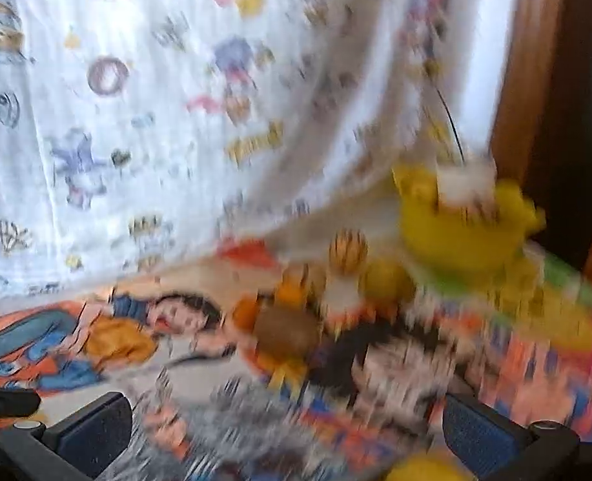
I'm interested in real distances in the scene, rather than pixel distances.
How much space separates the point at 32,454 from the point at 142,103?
0.38m

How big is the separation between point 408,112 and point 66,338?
51.0cm

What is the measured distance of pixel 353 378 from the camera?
0.44 meters

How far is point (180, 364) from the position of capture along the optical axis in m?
0.42

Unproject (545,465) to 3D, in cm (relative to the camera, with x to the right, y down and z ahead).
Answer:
(4.1, 3.6, 6.5)

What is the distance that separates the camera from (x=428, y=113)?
656 mm

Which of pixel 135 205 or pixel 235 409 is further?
pixel 135 205

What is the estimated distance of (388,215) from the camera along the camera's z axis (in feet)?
2.43

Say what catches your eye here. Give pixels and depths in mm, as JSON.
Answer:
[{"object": "kiwi", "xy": [285, 330], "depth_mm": 441}]

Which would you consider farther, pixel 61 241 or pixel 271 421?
pixel 61 241

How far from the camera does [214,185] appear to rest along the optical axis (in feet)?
1.59

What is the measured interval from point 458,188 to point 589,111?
428 millimetres

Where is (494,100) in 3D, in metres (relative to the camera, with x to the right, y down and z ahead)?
(0.313, -0.227, 0.701)

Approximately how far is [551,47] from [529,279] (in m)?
0.35

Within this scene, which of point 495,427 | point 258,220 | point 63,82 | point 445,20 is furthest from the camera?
point 445,20

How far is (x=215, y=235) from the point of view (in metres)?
0.53

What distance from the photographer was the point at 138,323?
0.47m

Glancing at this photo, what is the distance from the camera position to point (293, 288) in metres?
0.52
